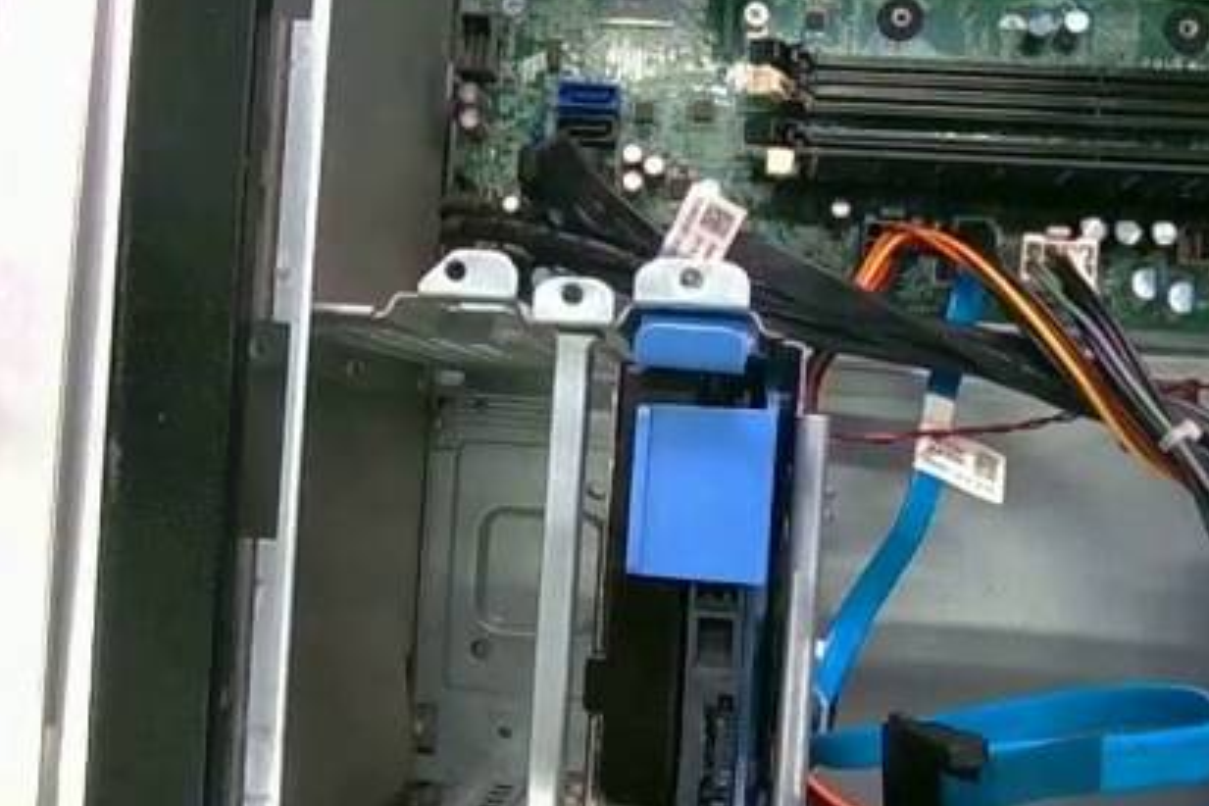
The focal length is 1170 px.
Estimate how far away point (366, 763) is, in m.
0.279
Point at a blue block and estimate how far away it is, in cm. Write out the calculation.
Position in the image: (701, 460)
Endpoints: (696, 580), (708, 410)
Size in the image = √((708 − 696)² + (580 − 410)²) = 170 px
Actual size ≈ 2.6 cm
Distance = focal length × actual size ÷ size in the image = 1170 × 2.6 ÷ 170 = 17.9 cm
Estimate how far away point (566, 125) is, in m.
0.319
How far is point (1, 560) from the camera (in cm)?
35.7
